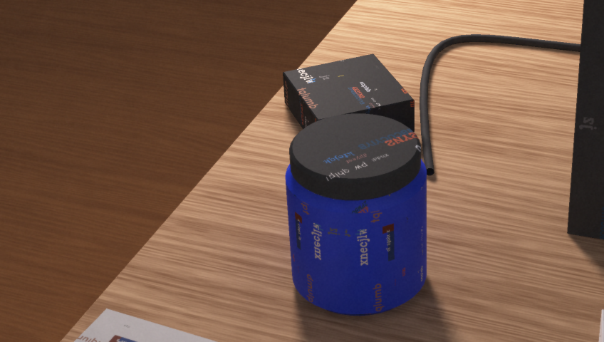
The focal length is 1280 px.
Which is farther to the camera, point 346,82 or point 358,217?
point 346,82

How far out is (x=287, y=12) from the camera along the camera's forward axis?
10.001 ft

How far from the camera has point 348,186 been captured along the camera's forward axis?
716 millimetres

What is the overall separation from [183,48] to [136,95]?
0.230 m

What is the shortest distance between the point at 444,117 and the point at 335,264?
256mm

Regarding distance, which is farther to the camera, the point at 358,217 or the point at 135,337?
the point at 358,217

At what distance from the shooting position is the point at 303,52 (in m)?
2.867

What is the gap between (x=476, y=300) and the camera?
775mm

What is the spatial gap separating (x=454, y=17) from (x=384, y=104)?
21.2 centimetres

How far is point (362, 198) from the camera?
720 millimetres

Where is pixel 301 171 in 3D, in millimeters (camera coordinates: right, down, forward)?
(0, 0, 729)

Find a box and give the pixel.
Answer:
(347, 91)

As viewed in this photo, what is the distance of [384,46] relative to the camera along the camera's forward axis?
1.068m

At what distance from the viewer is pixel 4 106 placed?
2725 millimetres

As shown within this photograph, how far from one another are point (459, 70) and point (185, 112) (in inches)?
65.99

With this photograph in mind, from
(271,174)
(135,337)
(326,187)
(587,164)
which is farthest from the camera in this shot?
(271,174)

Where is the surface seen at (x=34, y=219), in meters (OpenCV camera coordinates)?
(-0.493, 0.089, 2.352)

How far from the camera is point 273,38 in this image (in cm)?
293.3
